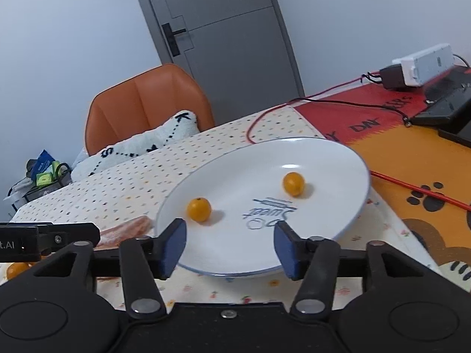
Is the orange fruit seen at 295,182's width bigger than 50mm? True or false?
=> false
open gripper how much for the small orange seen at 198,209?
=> 25mm
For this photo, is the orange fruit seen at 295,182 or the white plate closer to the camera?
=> the orange fruit
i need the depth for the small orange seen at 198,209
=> 285mm
